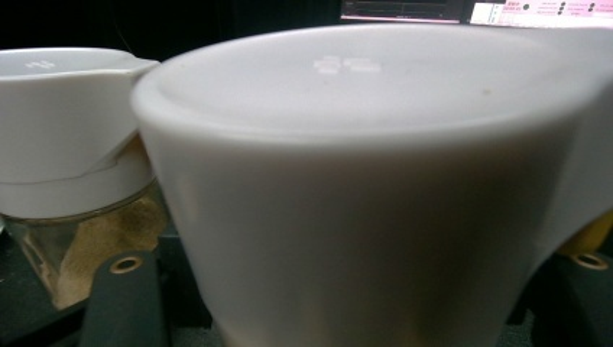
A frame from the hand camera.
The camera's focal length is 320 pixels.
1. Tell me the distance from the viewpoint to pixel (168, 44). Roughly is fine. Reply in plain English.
In camera coordinates, pixel (168, 44) has a depth of 1.22 m.
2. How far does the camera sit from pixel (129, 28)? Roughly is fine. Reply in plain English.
The estimated depth of pixel (129, 28) from the camera is 1.12 m.
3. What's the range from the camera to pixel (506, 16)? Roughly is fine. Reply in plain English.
Pixel (506, 16) has a depth from the camera of 1.37 m.
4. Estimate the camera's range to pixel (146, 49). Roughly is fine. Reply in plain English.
Along the camera's viewing axis, pixel (146, 49) is 1.18 m out.
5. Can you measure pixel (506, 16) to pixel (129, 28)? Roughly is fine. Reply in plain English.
distance from pixel (506, 16) to pixel (129, 28) is roughly 1.54 m
